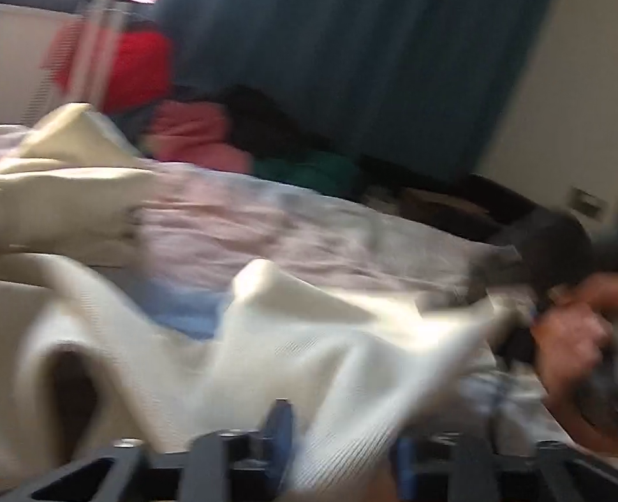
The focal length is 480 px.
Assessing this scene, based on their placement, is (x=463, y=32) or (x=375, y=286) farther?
(x=463, y=32)

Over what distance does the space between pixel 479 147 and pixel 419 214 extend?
91.4cm

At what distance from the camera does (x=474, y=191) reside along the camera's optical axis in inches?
79.82

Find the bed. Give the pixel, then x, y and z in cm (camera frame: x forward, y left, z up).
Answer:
(286, 239), at (67.3, 3.2, 1.6)

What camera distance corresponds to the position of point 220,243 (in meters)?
0.581

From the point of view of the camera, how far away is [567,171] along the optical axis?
5.619 feet

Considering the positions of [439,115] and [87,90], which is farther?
[439,115]

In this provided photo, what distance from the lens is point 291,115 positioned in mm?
1817

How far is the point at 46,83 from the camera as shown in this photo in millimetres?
1460

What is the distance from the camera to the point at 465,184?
2101mm

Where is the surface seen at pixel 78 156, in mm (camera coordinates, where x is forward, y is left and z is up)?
(431, 229, 98)

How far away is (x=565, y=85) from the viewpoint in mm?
1771

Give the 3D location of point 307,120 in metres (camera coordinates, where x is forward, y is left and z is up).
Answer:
(1.840, 0.012, 0.517)

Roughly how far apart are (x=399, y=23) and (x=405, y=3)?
0.308ft

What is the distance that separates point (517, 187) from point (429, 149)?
430mm

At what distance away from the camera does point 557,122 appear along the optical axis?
1.793m

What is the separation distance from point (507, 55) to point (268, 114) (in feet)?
3.974

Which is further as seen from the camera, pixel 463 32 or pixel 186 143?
pixel 463 32
